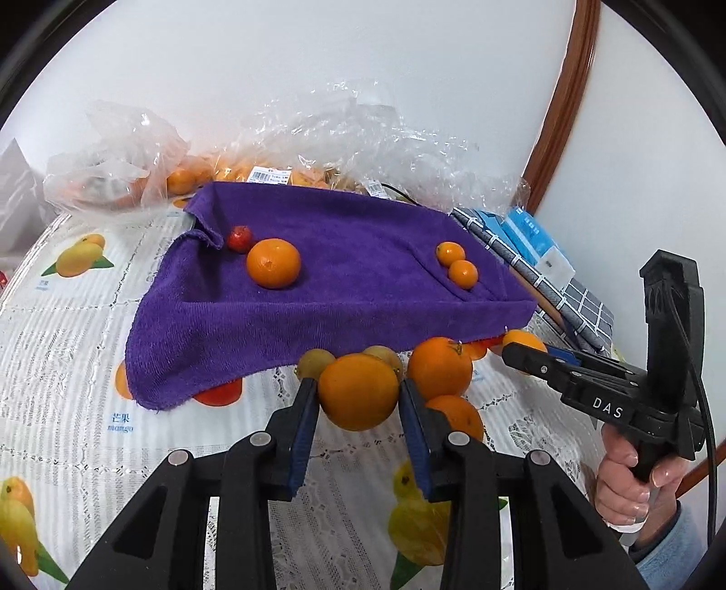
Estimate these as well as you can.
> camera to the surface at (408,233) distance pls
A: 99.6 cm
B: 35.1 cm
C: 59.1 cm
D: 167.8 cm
B
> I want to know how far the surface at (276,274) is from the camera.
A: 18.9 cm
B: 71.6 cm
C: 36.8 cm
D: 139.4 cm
A
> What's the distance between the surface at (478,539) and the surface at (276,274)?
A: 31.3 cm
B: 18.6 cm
B
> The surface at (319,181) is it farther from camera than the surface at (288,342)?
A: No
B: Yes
B
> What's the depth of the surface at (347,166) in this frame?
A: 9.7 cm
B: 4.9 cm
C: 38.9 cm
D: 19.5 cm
C
